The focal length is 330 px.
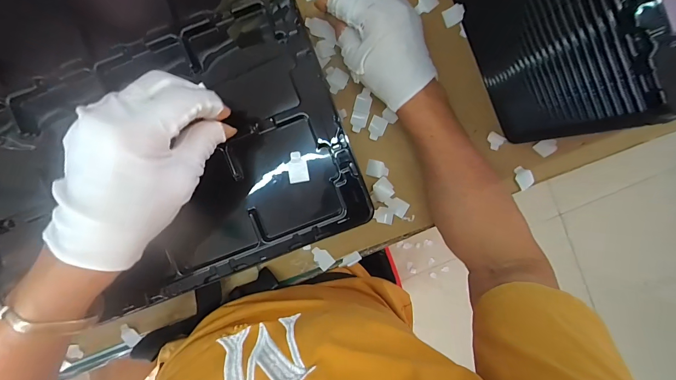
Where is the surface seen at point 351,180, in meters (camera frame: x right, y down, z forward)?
(0.012, -0.009, 0.289)

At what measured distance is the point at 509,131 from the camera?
13.27 inches

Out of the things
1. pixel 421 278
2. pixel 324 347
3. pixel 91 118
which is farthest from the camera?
pixel 421 278

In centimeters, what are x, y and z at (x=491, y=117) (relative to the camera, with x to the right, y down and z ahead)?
(16.1, -7.6, 34.1)

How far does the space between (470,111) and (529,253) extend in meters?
0.15

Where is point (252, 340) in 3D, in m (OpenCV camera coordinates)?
(-0.067, 0.119, 0.257)

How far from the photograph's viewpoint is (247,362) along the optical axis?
235 millimetres

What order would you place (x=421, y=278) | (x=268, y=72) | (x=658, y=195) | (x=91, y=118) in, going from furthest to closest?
(x=421, y=278)
(x=658, y=195)
(x=268, y=72)
(x=91, y=118)

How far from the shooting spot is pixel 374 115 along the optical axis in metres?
0.35

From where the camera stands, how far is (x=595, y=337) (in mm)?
228

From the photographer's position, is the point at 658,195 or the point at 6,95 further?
the point at 658,195

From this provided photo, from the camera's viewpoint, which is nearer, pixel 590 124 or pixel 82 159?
pixel 82 159

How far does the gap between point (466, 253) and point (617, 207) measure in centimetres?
50.9

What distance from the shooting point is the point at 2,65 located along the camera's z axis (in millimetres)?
285

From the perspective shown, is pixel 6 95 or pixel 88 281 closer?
pixel 88 281

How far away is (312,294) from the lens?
333 mm

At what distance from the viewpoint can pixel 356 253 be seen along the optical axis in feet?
1.21

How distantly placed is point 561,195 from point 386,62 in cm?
71.5

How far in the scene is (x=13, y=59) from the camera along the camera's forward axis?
28.6cm

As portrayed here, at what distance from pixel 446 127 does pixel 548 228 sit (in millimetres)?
732

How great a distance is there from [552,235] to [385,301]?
669 millimetres

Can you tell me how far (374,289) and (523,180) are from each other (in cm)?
20.5

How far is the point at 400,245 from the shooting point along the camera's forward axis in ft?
3.34
